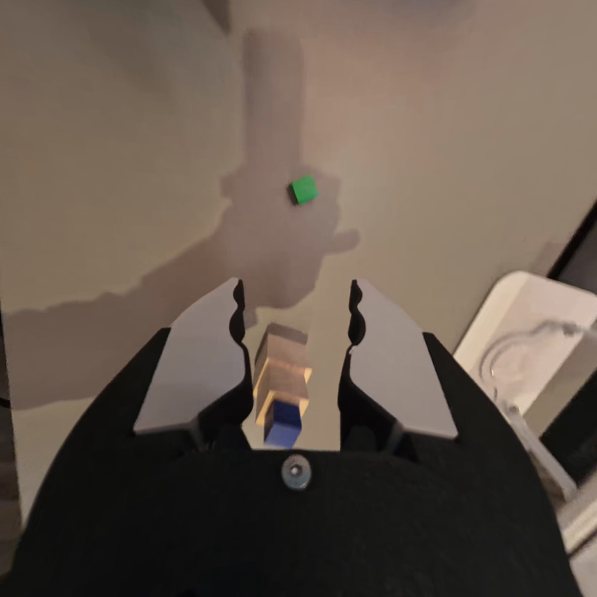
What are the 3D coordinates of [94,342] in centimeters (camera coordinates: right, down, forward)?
(-22.8, 4.9, 27.9)

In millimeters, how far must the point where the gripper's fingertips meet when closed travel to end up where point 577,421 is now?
1186

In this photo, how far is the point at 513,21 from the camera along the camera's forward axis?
0.696 feet

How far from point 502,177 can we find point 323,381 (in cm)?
30.2

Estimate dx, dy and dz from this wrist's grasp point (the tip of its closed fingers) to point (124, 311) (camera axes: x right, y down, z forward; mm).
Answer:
(-187, 23, 127)

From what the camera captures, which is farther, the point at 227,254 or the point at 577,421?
the point at 577,421

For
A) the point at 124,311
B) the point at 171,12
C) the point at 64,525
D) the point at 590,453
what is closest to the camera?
the point at 64,525

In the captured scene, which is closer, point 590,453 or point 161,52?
point 161,52

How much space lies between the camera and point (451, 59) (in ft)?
0.71

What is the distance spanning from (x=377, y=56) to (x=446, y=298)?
0.25 meters

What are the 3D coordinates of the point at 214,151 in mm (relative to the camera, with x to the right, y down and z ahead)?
(-76, -132, 225)

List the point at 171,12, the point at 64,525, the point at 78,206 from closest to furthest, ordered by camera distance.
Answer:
the point at 64,525, the point at 171,12, the point at 78,206

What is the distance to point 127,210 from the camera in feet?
0.77

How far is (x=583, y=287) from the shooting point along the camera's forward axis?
318 mm

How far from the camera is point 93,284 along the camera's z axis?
257 millimetres

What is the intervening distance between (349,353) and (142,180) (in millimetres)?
249

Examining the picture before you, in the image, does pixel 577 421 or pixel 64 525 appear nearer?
pixel 64 525

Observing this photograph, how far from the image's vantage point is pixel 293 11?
197 mm

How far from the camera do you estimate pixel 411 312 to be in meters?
0.31

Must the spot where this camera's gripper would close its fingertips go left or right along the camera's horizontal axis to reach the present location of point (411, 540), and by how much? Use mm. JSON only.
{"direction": "right", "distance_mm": 18}

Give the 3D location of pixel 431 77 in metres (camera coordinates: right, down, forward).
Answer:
(0.117, -0.196, 0.221)

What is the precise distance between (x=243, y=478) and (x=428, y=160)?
0.970 feet

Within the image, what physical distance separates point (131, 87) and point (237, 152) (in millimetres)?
92

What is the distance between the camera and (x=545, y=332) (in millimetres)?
327

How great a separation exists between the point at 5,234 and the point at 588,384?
1.37 m

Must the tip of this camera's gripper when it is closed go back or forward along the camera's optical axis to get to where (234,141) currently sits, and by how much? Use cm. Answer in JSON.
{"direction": "forward", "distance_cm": 8.1}

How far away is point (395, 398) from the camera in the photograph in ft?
0.22
